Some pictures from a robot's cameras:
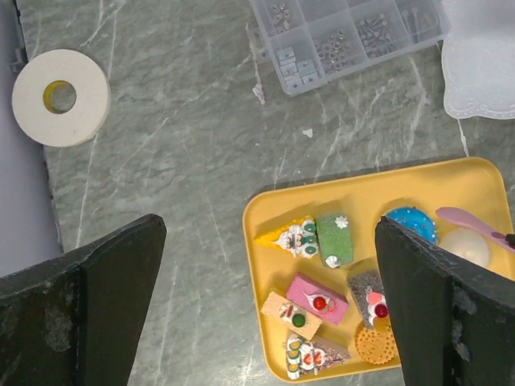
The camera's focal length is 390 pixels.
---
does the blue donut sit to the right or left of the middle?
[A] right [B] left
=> A
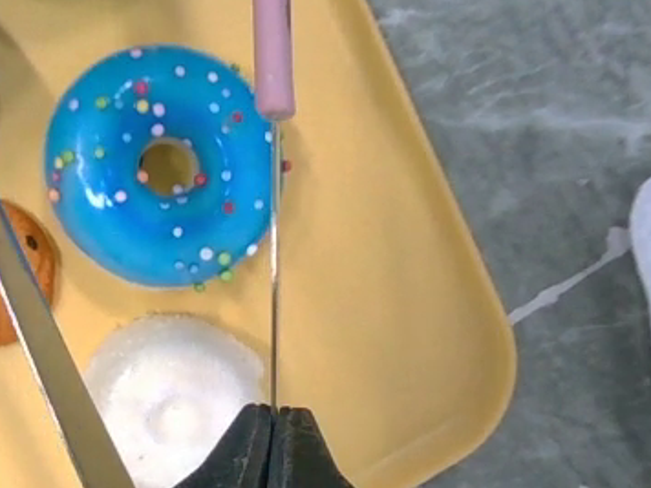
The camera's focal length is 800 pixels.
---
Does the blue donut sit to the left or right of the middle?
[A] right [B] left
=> B
